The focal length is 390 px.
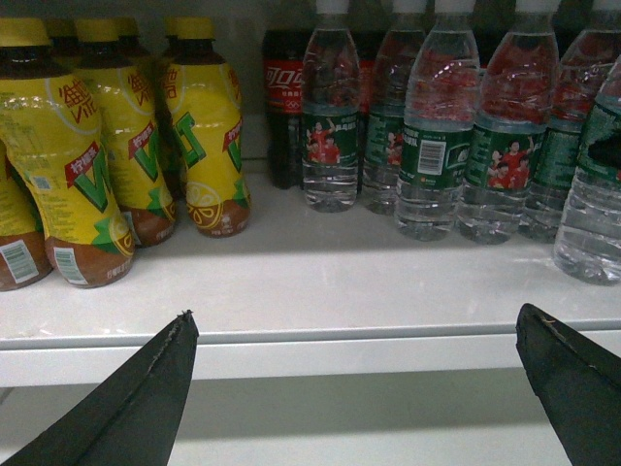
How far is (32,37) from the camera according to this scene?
0.254 meters

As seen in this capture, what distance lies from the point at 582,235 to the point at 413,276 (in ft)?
0.478

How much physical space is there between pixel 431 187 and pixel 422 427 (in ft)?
1.036

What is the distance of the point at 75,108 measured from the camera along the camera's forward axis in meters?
0.270

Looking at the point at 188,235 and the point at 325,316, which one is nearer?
the point at 325,316

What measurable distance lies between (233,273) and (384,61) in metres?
0.255

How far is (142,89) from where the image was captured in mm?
335

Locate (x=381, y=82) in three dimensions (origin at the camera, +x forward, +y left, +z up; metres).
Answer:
(0.395, -0.062, 0.164)

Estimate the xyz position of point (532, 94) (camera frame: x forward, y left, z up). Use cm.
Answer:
(32.4, -17.7, 12.4)

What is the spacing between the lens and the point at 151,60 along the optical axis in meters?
0.398

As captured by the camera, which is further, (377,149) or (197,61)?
(377,149)

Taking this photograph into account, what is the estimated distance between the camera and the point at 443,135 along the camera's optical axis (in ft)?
1.135

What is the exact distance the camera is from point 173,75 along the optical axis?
330mm

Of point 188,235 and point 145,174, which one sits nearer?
point 145,174

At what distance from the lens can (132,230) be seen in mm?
372

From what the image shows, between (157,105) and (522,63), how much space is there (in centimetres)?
32.8

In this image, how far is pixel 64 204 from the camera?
29.3 centimetres
